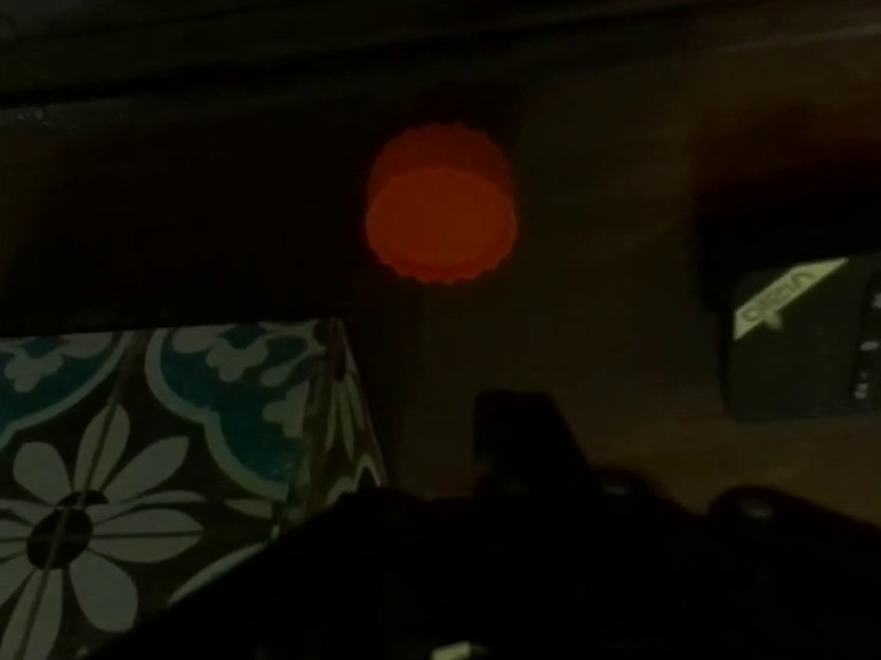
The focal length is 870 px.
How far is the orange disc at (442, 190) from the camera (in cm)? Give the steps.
True span ≈ 3.3 cm
Edges: (438, 281), (446, 125)
Span in pixels = √((446 - 438)² + (281 - 125)²) = 156 px
Distance from the camera = focal length × true span / span in pixels = 870 × 3.3 / 156 = 18.4 cm
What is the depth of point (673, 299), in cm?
22.0
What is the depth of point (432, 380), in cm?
25.3
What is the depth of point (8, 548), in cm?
19.8
